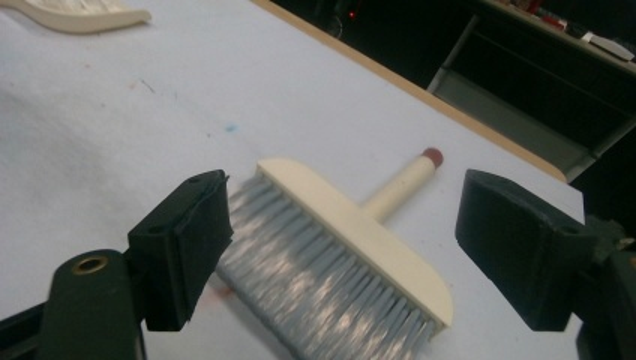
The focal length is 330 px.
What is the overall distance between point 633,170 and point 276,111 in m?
1.783

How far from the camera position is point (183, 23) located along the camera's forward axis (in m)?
0.406

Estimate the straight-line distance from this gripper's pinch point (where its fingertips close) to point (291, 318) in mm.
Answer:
93

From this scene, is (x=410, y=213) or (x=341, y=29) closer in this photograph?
(x=410, y=213)

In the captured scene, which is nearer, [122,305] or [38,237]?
[122,305]

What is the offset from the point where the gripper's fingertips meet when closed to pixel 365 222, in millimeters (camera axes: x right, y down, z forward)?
(24, 23, 109)

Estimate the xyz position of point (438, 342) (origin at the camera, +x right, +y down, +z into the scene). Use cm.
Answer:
(7.6, 10.3, 20.4)

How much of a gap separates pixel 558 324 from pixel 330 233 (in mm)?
149

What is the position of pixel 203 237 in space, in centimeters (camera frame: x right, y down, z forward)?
(-2.8, 1.4, 7.9)

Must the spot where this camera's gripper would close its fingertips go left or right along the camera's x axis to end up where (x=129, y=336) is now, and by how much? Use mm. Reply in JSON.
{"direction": "left", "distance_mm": 36}

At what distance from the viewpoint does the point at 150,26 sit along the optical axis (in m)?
0.372

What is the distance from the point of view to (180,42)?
36.7cm

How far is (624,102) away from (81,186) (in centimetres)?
171.9

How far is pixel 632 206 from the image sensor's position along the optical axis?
1.515m

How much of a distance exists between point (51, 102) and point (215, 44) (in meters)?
0.197

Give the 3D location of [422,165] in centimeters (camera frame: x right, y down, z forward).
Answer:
(9.5, -1.3, 29.6)

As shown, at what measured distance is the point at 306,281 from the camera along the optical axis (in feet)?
0.619

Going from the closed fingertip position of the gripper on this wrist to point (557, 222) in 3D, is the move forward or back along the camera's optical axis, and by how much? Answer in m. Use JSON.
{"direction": "back", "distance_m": 0.044}

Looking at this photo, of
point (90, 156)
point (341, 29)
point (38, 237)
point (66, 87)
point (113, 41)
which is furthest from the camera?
point (341, 29)

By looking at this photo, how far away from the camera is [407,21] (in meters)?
1.699

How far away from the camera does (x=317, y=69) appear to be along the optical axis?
0.426 meters

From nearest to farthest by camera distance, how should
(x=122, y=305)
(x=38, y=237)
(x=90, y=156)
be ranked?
(x=122, y=305) < (x=38, y=237) < (x=90, y=156)

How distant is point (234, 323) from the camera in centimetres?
17.4

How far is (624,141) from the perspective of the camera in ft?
4.454

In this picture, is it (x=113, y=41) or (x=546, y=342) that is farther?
(x=113, y=41)

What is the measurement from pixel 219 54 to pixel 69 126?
18.9cm

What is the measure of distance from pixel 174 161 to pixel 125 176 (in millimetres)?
35
